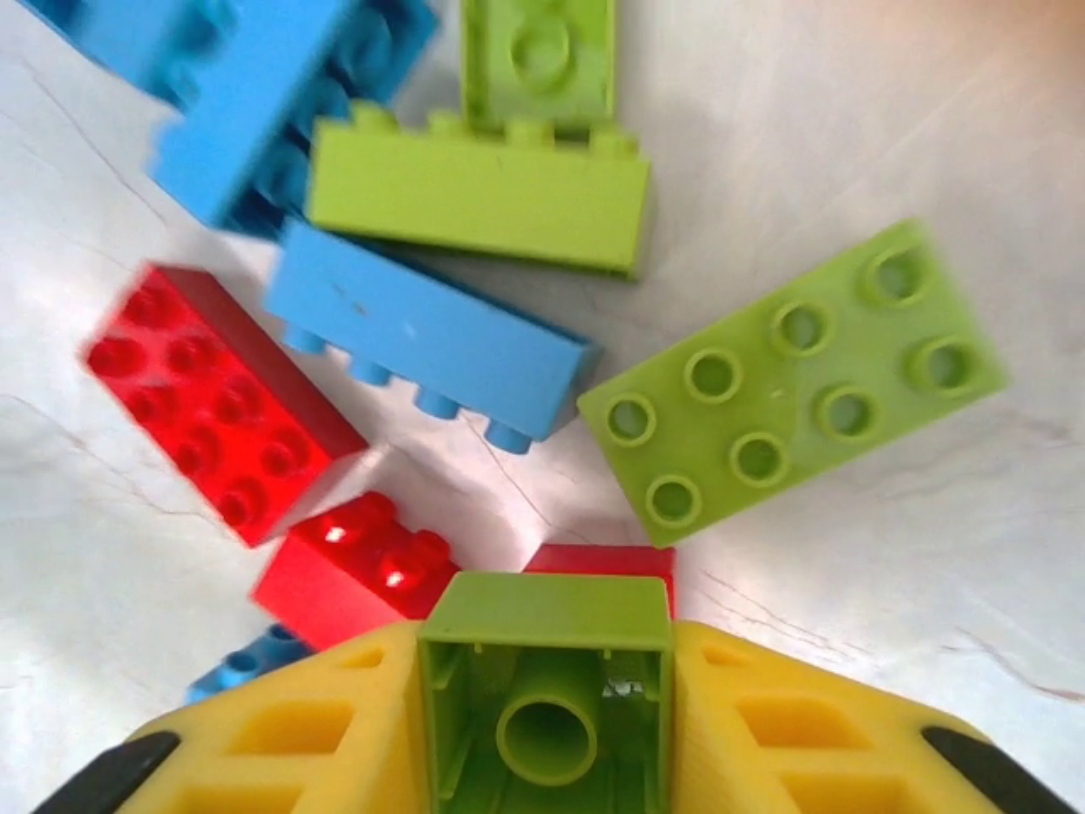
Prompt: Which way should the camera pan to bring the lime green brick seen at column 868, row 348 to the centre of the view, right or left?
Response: right

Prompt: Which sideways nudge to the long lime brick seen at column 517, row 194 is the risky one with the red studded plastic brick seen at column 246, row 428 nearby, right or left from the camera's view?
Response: left

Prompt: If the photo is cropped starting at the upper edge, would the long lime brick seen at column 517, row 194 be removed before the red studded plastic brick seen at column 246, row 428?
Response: yes

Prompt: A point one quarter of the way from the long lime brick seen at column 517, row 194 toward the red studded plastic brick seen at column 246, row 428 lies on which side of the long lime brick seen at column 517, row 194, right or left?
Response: left

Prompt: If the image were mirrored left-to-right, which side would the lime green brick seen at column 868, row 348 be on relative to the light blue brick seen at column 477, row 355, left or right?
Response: left

